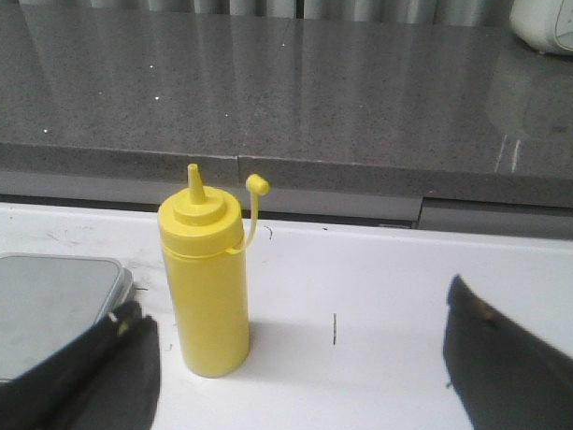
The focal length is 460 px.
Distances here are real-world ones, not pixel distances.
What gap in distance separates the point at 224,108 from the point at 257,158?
0.144 meters

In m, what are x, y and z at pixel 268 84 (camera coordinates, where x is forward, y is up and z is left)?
(0.714, 0.203, 0.028)

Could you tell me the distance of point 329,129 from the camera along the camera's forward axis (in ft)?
1.952

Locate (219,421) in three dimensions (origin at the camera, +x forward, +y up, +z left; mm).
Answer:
(380, -167, 54)

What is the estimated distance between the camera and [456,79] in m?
0.746

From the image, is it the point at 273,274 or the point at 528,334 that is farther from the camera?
the point at 273,274

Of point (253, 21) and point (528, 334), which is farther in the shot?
point (253, 21)

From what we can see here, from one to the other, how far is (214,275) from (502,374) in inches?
10.38

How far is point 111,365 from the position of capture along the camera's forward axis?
0.092 metres

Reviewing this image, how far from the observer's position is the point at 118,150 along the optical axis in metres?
0.546

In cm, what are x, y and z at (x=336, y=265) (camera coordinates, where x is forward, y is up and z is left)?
(52.9, -5.8, -5.7)

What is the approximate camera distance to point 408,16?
1026 mm

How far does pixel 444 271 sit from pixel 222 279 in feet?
0.955

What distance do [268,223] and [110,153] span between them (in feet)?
0.681

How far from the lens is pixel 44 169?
22.57 inches

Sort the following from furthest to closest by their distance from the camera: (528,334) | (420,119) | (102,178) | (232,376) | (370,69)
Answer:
(370,69) > (420,119) > (102,178) > (232,376) > (528,334)

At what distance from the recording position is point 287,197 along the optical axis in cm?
57.7

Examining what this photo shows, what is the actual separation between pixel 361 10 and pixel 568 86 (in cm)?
47.3

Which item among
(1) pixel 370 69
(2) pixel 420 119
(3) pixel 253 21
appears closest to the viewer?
(2) pixel 420 119

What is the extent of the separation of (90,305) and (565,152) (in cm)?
55.4

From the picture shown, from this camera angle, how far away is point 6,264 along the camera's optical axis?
468 millimetres

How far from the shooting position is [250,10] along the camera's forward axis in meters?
1.051

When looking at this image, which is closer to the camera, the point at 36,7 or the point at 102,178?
the point at 102,178
